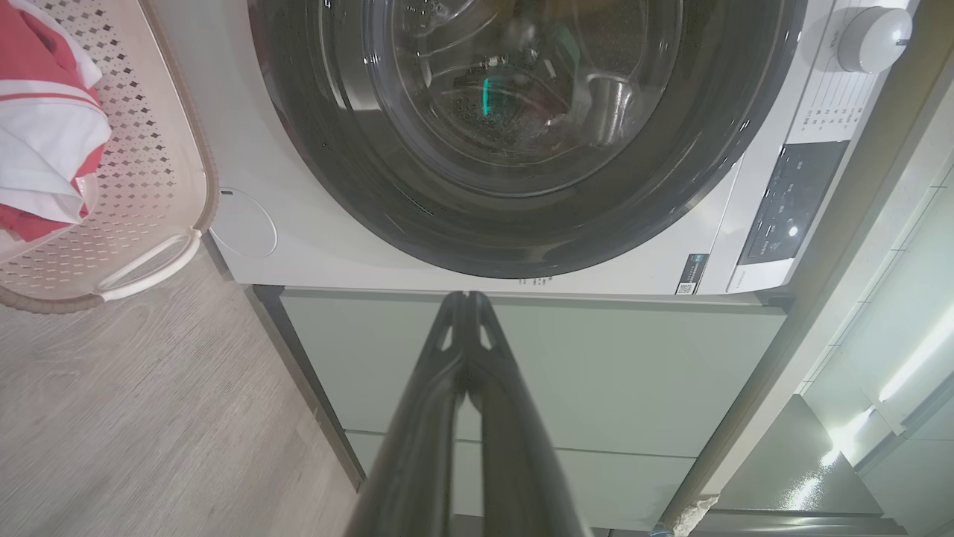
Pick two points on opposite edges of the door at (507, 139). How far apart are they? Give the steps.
Physical span ~ 48.1 cm
Edge pixels: (290, 139), (753, 139)
Span in pixels = 753 - 290 = 463 px
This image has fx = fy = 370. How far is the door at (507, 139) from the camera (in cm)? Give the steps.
Distance = focal length * physical span / span in pixels = 370 * 48.1 / 463 = 38.4 cm
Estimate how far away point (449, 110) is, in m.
0.44
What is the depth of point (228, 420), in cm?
64.5
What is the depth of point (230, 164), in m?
0.48
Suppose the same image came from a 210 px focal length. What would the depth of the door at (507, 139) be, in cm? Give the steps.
Distance = focal length * physical span / span in pixels = 210 * 48.1 / 463 = 21.8 cm
